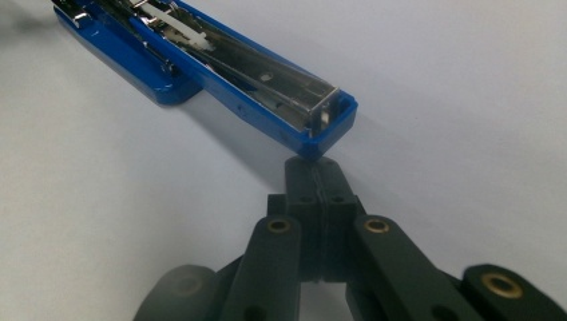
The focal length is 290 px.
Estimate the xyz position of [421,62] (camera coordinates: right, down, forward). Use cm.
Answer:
(7.5, -5.3, 15.5)

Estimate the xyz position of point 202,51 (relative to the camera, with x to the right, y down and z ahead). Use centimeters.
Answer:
(-3.3, -4.4, 11.8)

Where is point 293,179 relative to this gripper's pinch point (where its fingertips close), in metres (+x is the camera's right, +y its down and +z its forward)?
(-0.006, -0.001, -0.027)

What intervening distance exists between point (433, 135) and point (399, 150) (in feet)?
0.061

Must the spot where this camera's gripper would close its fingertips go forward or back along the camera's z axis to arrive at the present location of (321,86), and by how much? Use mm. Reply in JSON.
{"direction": "back", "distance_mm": 18}

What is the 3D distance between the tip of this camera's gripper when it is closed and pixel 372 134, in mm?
42

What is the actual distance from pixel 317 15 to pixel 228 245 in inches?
5.88

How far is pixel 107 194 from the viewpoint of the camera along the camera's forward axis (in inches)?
4.81

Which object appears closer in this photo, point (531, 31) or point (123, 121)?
point (123, 121)

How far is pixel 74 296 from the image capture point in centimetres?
10.1

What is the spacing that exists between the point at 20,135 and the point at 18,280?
7.4cm

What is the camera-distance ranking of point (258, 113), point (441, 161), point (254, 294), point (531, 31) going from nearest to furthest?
1. point (254, 294)
2. point (258, 113)
3. point (441, 161)
4. point (531, 31)

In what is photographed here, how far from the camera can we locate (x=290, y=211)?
2.94 inches

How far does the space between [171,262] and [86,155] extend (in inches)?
2.74

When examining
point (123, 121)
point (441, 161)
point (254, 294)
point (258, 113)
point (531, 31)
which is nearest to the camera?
point (254, 294)

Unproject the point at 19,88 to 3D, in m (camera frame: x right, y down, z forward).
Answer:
(-0.146, -0.039, 0.159)

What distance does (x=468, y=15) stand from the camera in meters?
0.175

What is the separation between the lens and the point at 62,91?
0.157 m

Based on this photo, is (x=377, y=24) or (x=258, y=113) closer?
(x=258, y=113)

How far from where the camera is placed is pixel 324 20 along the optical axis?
0.179 meters

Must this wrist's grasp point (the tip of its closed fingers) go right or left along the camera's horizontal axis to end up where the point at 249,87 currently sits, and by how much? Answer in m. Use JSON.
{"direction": "left", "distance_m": 0.021}

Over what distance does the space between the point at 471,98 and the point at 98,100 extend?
189 mm

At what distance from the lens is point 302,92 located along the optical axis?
0.095 meters

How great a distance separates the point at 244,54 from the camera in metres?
0.112

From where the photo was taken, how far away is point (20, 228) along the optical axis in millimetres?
116

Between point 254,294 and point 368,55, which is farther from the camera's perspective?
point 368,55

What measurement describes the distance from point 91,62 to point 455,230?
204 millimetres
